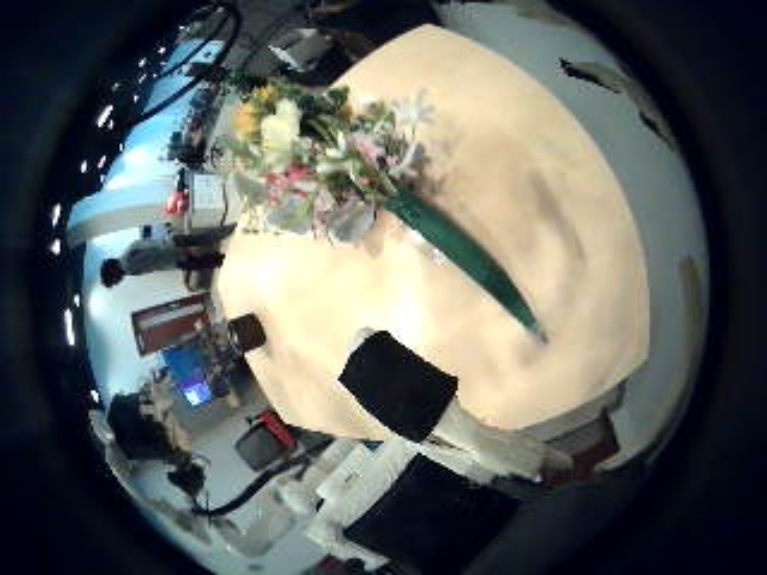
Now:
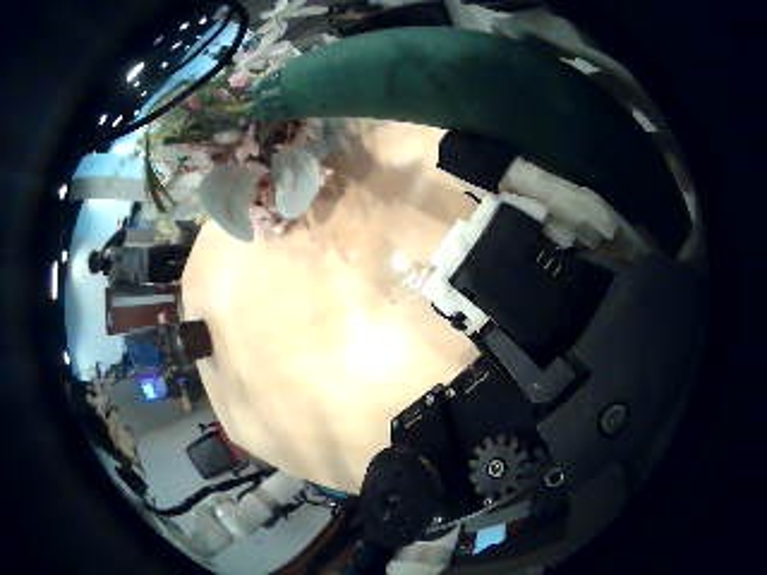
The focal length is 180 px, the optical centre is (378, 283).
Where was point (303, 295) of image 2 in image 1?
[355, 272]
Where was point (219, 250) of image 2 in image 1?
[259, 250]
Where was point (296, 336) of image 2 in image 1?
[352, 306]
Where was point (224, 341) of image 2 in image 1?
[276, 329]
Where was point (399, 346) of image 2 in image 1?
[439, 296]
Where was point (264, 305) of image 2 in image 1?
[319, 287]
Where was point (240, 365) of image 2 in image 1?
[297, 346]
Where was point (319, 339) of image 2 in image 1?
[374, 303]
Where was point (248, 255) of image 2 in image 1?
[294, 248]
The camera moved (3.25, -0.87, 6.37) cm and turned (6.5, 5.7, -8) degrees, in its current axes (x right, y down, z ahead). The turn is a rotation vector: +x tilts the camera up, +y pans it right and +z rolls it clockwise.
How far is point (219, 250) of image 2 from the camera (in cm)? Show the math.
In image 1: (259, 250)
Lens distortion: too large to triangulate
Depth by eye ≈ 33.6 cm
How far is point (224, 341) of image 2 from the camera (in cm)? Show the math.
In image 1: (276, 329)
Lens distortion: too large to triangulate
Depth by eye ≈ 33.8 cm
